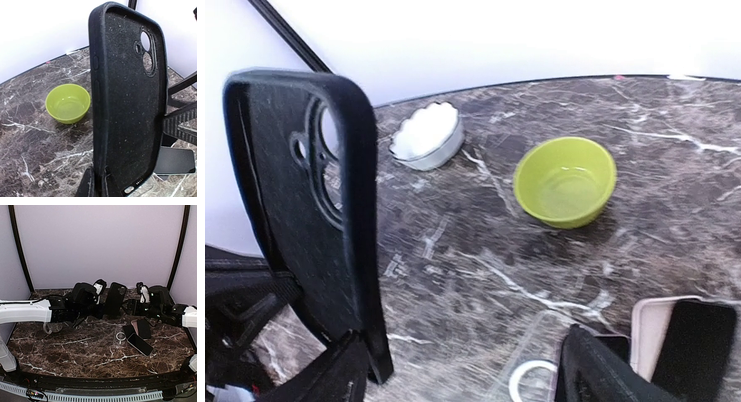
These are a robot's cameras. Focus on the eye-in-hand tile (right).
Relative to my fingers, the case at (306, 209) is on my left.
